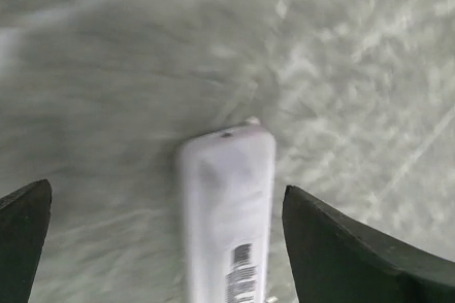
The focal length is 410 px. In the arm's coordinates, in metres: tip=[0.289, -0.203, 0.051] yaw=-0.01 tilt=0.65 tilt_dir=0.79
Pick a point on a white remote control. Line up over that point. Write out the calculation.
White remote control: pixel (228, 165)
Where the gripper would land: (129, 152)
Error right in the picture ~ 0.040 m
Error up in the picture ~ -0.008 m
Picture right, in the arm's axes = (cos(yaw), sin(yaw)) = (cos(-0.01), sin(-0.01)) = (1.000, -0.010)
Picture up, in the arm's axes = (-sin(yaw), cos(yaw)) = (0.010, 1.000)
Move = error right * picture right + error up * picture up = 0.040 * (1.000, -0.010) + (-0.008) * (0.010, 1.000) = (0.040, -0.008) m
Goal = tip + move = (0.289, -0.203) + (0.040, -0.008) = (0.329, -0.211) m
Distance to move = sqrt(0.040**2 + (-0.008)**2) = 0.041 m
Already lined up (within 0.02 m)? 0.041 >= 0.02, so no
